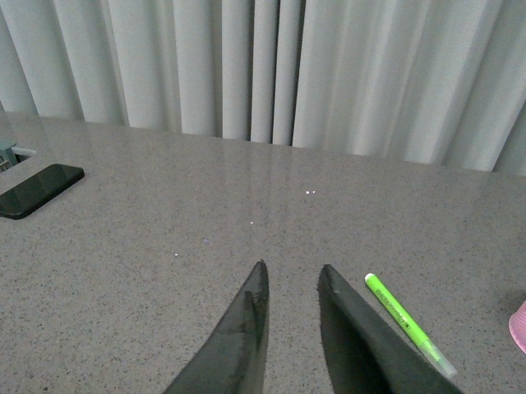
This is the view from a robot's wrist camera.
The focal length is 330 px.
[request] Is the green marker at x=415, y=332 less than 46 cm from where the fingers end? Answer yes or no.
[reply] yes
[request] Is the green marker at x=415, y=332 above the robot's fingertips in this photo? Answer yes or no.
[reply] no
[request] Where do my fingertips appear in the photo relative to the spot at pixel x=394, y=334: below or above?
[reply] above
